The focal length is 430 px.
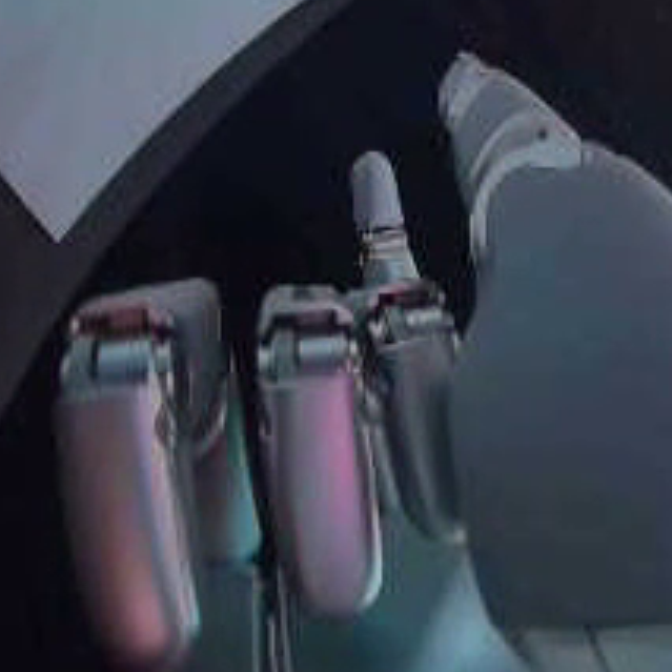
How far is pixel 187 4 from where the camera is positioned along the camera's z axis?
0.194 meters

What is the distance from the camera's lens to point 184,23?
0.204 meters

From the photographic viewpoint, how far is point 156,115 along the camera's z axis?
24.2 centimetres

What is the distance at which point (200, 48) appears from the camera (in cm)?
23.1
